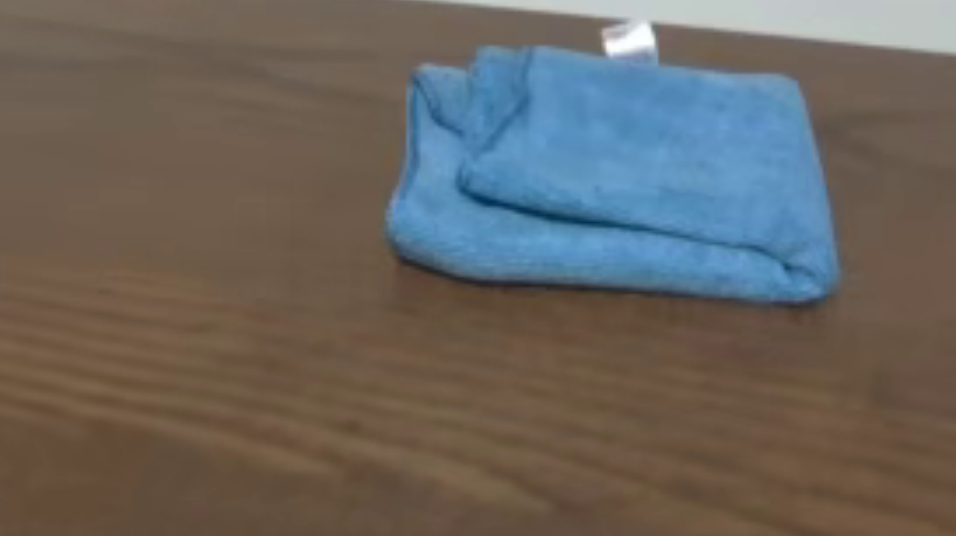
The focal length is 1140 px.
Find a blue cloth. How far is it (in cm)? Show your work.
Location: (600, 173)
Endpoints: (408, 155), (823, 187)
Apparent span = √((823 − 408)² + (187 − 155)²) = 416 px
True span ≈ 15.5 cm
Distance = focal length × true span / apparent span = 1140 × 15.5 / 416 = 42.5 cm
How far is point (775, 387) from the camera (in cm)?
36.5
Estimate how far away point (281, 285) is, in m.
0.407
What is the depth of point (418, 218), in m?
0.411
